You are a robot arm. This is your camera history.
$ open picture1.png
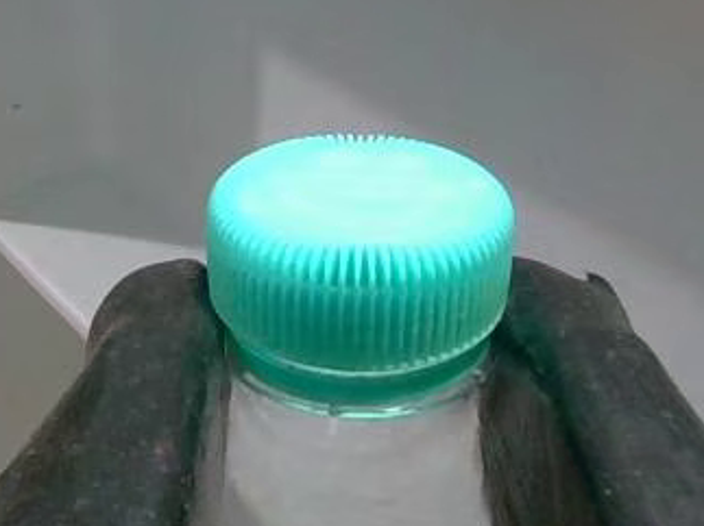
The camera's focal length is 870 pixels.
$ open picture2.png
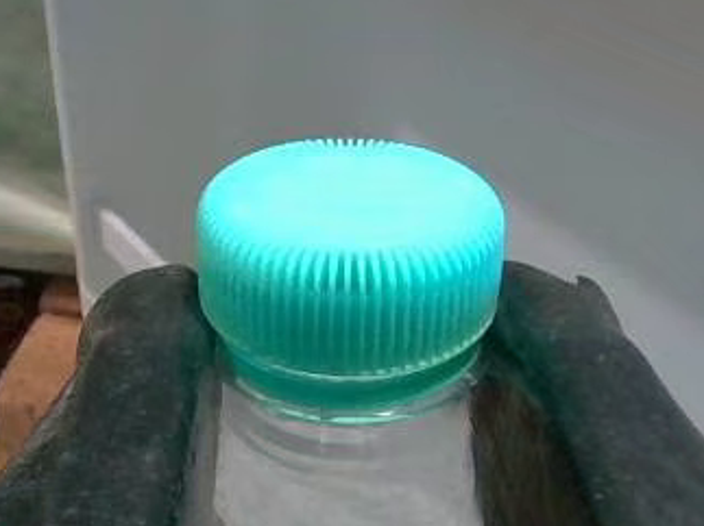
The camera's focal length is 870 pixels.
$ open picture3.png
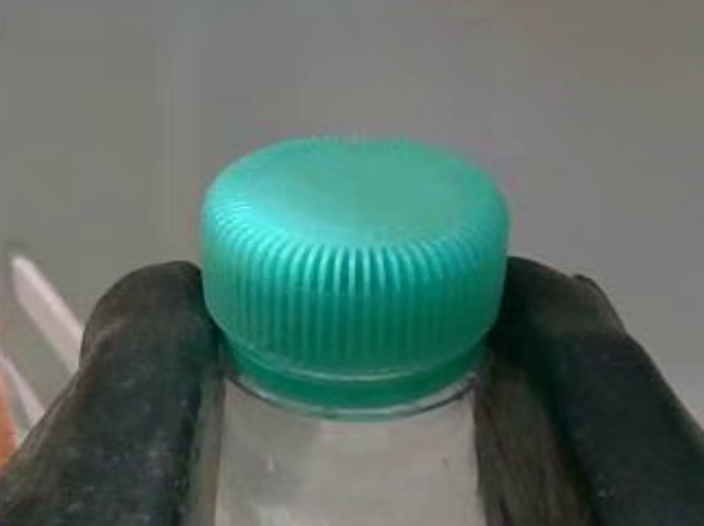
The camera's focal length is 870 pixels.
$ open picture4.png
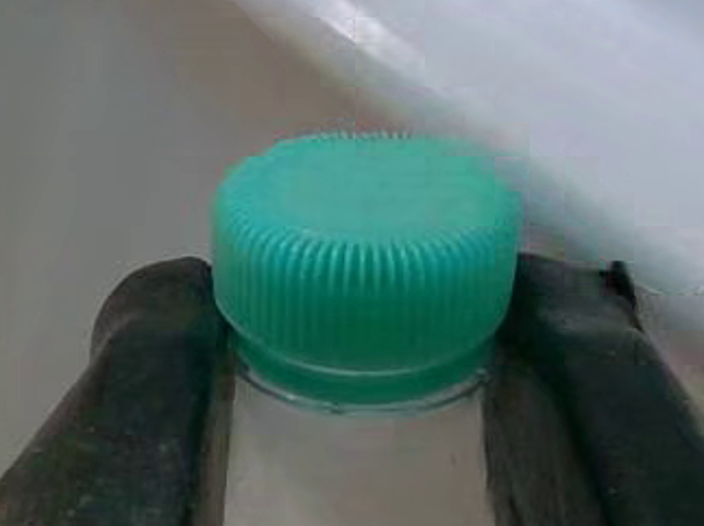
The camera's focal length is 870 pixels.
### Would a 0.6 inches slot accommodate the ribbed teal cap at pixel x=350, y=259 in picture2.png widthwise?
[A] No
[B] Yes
[A]

